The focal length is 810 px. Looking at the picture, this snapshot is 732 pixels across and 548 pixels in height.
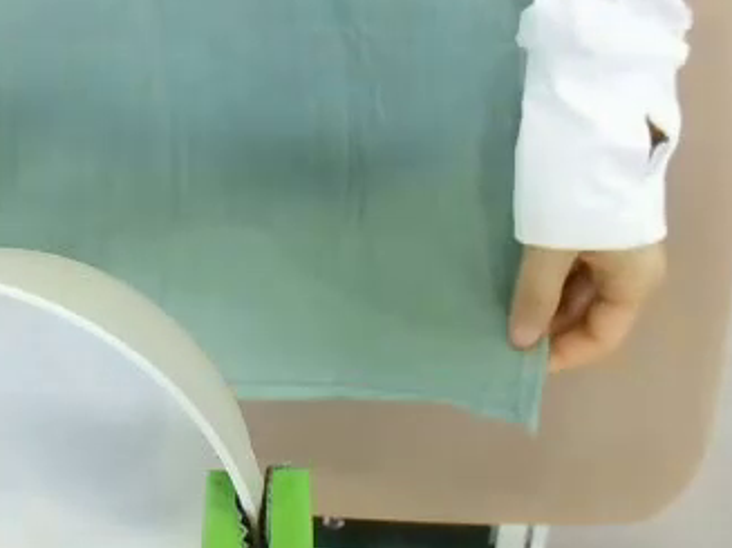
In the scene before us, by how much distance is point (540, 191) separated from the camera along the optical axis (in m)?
0.375

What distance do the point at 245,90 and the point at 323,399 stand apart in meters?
0.188

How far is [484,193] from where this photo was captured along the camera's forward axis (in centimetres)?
43.9

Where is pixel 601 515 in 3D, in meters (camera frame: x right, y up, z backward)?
(0.156, -0.154, -0.500)

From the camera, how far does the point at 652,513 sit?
1.636 ft

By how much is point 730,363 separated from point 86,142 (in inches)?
51.67

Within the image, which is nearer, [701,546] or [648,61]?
[648,61]

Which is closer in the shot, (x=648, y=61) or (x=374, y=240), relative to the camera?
(x=648, y=61)

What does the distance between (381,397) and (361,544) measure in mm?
260

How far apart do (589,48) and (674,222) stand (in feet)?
0.502

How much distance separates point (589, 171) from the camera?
1.187 feet

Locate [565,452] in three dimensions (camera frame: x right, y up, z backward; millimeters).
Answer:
(126, -110, -490)

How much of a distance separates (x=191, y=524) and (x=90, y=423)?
31mm

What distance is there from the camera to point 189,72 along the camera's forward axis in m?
0.431

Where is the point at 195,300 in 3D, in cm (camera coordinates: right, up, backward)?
(-9.5, -1.5, -45.0)

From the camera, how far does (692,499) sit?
1.486m

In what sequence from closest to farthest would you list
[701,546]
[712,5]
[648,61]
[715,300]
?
1. [648,61]
2. [712,5]
3. [715,300]
4. [701,546]

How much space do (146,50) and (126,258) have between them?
0.119m

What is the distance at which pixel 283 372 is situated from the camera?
0.451 meters

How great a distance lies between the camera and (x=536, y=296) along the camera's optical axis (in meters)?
0.408

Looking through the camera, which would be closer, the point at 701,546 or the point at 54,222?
the point at 54,222

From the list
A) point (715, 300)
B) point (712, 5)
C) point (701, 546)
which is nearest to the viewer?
point (712, 5)

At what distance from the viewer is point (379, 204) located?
0.444 m
